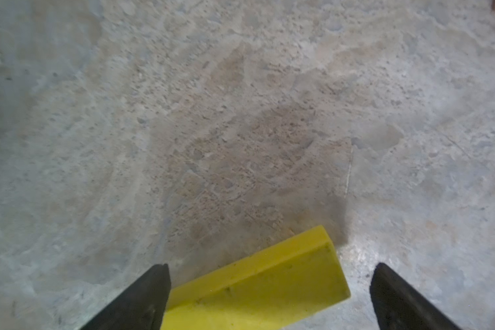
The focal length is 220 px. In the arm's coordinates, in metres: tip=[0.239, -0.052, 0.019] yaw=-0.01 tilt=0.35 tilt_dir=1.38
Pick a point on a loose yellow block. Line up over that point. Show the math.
Loose yellow block: pixel (256, 291)
Spot straight below the gripper: (269, 270)
Gap right in the image ≈ -0.006 m
Gap up in the image ≈ -0.004 m
Image right, in the arm's axes = (cos(yaw), sin(yaw)) = (cos(-0.01), sin(-0.01)) = (1.000, -0.010)
Image up, in the arm's axes = (-sin(yaw), cos(yaw)) = (0.010, 1.000)
Move = gap right * image right + gap up * image up = -0.006 * (1.000, -0.010) + (-0.004) * (0.010, 1.000) = (-0.006, -0.004) m
Target = tip + move = (0.239, -0.052) + (-0.006, -0.004) = (0.233, -0.056) m
Distance to move = sqrt((-0.006)^2 + (-0.004)^2) = 0.007 m
Already lined up (within 0.02 m)? 0.007 < 0.02, so yes
